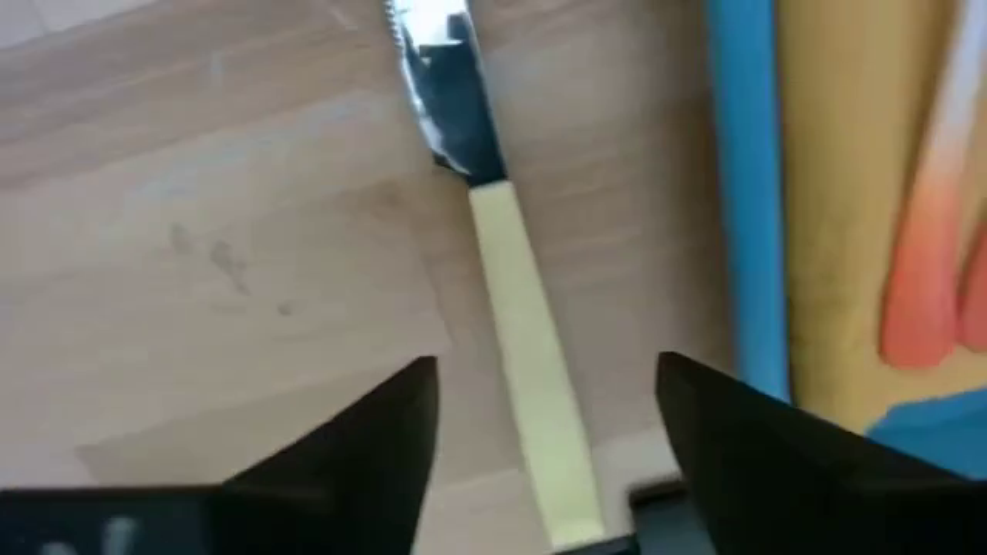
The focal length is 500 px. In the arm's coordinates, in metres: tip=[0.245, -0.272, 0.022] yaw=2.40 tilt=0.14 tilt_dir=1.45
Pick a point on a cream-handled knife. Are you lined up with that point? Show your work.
Cream-handled knife: at (440, 36)
Where the gripper would land: (526, 305)
Offset right in the picture ≈ -0.019 m
Offset up in the picture ≈ 0.065 m
Picture right, in the arm's axes = (cos(yaw), sin(yaw)) = (cos(2.40), sin(2.40)) = (-0.737, 0.675)
Picture up, in the arm's axes = (-sin(yaw), cos(yaw)) = (-0.675, -0.737)
Move = offset right · picture right + offset up · picture up = -0.019 · (-0.737, 0.675) + 0.065 · (-0.675, -0.737) = (-0.030, -0.061) m
New position = tip + move = (0.245, -0.272) + (-0.030, -0.061) = (0.215, -0.333) m
Length of the move = √((-0.030)² + (-0.061)²) = 0.068 m
Lined up (within 0.02 m)? 0.068 ≥ 0.02, so no
